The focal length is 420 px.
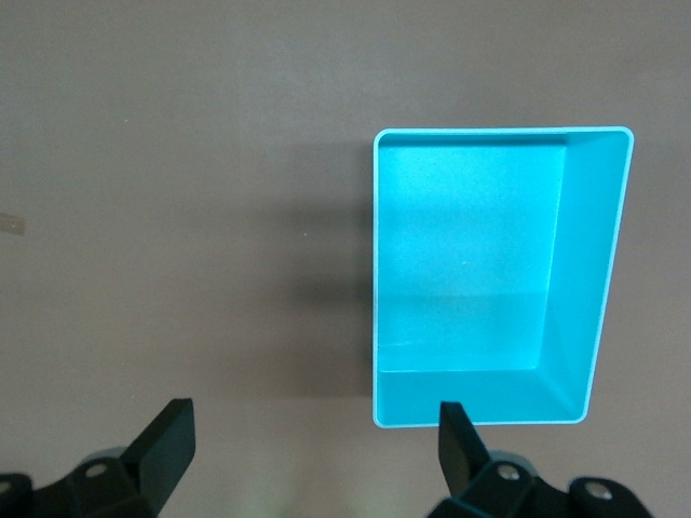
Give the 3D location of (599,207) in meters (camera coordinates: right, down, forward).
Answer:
(0.258, -0.054, 0.424)

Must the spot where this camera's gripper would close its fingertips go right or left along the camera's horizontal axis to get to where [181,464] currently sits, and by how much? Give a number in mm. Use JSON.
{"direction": "left", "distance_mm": 45}

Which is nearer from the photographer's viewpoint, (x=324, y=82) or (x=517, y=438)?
(x=324, y=82)

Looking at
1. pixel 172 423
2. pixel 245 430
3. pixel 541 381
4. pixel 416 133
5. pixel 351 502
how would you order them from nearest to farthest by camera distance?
pixel 172 423 → pixel 416 133 → pixel 541 381 → pixel 245 430 → pixel 351 502

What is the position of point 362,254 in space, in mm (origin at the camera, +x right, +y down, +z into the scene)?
(17, -8, 512)

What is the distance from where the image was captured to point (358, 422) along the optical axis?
0.580 meters

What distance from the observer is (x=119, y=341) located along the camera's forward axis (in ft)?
1.777

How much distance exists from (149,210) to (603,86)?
0.539 meters

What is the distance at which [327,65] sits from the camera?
17.82 inches

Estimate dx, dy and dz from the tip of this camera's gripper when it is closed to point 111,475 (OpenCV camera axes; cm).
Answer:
(-4.9, -0.5, -5.9)

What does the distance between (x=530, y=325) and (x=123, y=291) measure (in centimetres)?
52.2

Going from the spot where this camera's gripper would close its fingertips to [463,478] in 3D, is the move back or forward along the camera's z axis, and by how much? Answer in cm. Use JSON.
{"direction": "back", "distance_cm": 4.7}

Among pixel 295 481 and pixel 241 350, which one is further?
pixel 295 481

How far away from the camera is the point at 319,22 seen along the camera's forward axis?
44.0cm

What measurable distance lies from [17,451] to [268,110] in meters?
0.592

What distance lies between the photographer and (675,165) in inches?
19.14

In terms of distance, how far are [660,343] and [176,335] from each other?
25.14 inches

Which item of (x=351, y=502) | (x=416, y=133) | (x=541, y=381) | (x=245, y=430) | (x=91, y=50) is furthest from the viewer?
(x=351, y=502)

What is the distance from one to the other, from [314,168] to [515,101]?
23.8 cm

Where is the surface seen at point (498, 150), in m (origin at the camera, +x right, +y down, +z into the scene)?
(0.173, -0.127, 0.479)

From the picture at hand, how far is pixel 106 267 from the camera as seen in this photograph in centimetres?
51.4

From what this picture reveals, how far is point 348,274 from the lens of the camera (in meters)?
0.520

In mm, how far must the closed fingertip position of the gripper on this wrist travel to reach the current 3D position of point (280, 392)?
427

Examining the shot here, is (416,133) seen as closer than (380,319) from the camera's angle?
Yes

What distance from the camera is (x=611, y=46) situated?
45.0 cm

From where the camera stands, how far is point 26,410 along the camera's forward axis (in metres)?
0.569

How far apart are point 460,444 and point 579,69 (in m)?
0.482
